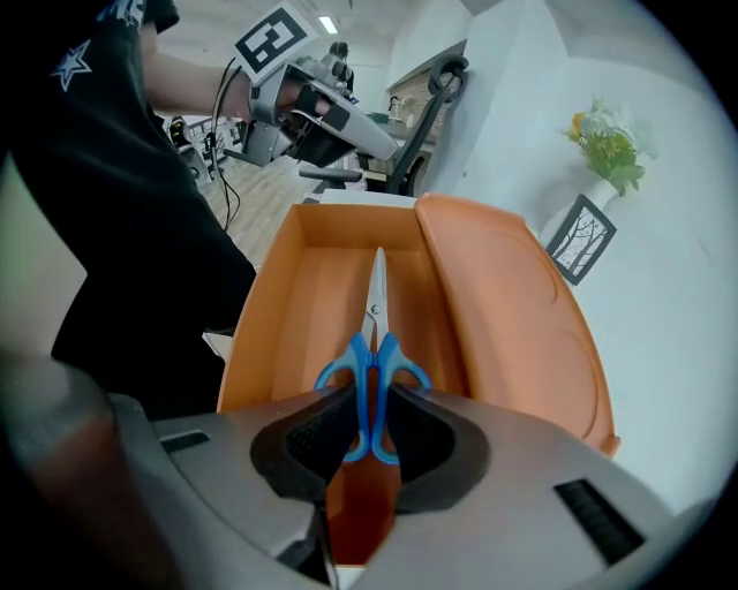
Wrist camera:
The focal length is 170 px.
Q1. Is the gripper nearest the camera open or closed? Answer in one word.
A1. Closed

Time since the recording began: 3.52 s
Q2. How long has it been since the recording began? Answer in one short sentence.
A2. It has been 3.52 s since the recording began.

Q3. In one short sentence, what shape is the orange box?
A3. The orange box is rectangular.

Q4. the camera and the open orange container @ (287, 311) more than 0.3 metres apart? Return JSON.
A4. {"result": false}

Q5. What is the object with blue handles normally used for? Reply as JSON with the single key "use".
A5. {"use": "cutting things such as paper"}

